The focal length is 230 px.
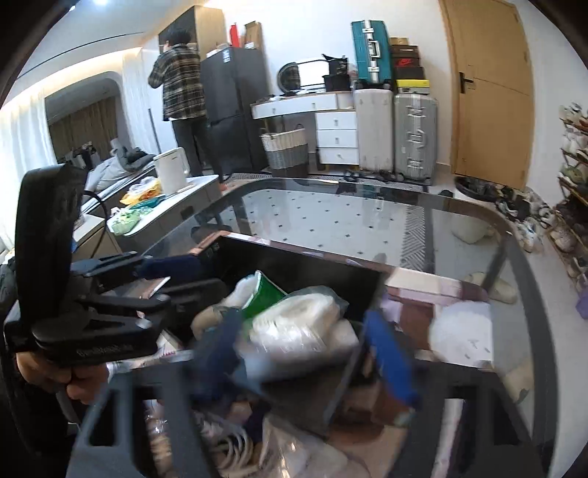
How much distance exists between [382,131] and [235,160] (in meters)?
1.525

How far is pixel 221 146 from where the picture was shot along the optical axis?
2160mm

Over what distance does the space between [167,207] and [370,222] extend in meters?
0.871

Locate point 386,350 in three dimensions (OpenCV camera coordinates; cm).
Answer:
(3.4, 3.9, 8.3)

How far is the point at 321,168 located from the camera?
1.967 m

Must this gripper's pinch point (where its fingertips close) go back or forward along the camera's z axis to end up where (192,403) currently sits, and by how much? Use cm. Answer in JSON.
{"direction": "back", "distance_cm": 7.8}

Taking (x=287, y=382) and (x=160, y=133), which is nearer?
(x=287, y=382)

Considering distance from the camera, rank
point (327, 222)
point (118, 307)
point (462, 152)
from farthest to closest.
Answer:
point (462, 152)
point (327, 222)
point (118, 307)

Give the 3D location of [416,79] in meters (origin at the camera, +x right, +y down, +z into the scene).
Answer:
(0.850, -1.343, 1.174)

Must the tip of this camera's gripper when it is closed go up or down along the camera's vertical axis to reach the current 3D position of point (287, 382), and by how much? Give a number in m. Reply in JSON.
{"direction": "down", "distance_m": 0.062}

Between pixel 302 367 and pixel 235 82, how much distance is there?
2.352m

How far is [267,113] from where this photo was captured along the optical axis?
1772 mm

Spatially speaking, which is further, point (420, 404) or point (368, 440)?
point (368, 440)

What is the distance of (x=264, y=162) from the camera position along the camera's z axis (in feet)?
7.307

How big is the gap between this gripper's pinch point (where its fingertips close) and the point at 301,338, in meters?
0.026

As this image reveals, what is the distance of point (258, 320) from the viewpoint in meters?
0.164

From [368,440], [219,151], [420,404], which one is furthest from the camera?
[219,151]

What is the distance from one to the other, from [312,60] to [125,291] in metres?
2.365

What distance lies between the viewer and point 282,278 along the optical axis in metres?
0.216

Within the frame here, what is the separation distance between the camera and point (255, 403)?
0.153m

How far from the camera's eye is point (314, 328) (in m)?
0.152

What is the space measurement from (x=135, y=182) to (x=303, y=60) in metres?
1.912

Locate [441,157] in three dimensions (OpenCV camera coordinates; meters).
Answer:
(1.331, -0.948, 1.769)

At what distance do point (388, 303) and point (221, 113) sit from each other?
8.065 feet

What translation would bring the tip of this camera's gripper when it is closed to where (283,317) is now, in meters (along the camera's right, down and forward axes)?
(-0.017, 0.009, 0.030)

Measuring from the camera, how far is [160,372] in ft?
0.199
